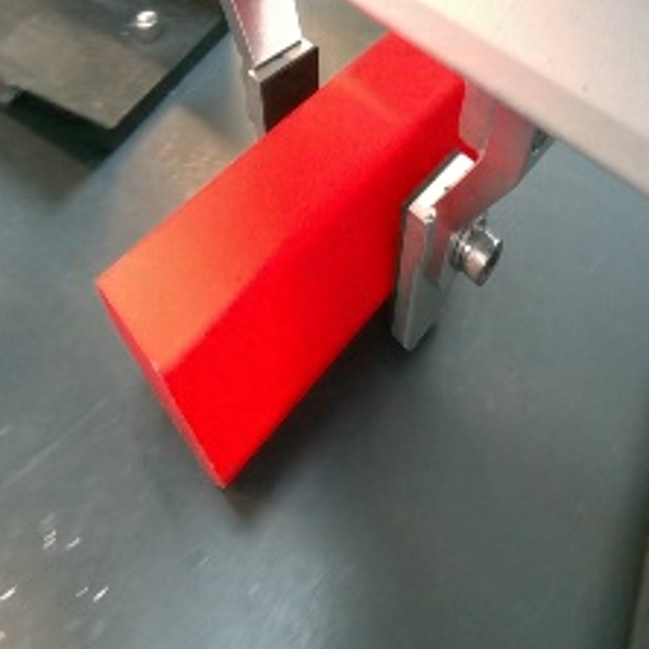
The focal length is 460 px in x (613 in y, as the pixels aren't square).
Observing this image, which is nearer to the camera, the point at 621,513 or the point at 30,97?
the point at 621,513

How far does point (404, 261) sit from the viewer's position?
0.418ft

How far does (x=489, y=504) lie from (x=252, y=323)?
72 millimetres

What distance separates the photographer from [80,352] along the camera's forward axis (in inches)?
5.73

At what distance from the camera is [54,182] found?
180 mm

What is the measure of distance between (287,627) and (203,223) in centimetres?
7.8

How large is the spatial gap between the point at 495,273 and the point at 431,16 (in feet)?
0.309

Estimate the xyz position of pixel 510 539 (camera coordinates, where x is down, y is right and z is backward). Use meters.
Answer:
(0.042, 0.048, -0.116)

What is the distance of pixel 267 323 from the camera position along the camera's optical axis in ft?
0.374

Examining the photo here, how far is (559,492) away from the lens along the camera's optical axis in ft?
0.394

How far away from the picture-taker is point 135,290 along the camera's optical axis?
0.109 m

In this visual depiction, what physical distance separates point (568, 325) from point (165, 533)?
128 mm

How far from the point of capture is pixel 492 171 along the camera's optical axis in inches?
4.29

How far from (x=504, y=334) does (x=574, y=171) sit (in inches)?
2.64

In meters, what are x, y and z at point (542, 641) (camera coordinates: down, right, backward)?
(0.056, 0.051, -0.105)

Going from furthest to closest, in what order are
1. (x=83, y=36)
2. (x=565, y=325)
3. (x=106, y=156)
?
(x=83, y=36), (x=106, y=156), (x=565, y=325)

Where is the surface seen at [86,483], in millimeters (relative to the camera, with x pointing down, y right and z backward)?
(34, -67, -127)

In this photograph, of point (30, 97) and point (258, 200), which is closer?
point (258, 200)

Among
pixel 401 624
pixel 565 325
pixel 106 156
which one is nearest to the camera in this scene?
pixel 401 624

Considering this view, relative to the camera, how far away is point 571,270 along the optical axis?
15.2cm

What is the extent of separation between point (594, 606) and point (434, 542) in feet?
0.129

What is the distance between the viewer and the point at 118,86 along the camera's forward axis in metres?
0.194

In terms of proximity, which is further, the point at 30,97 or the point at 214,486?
the point at 30,97
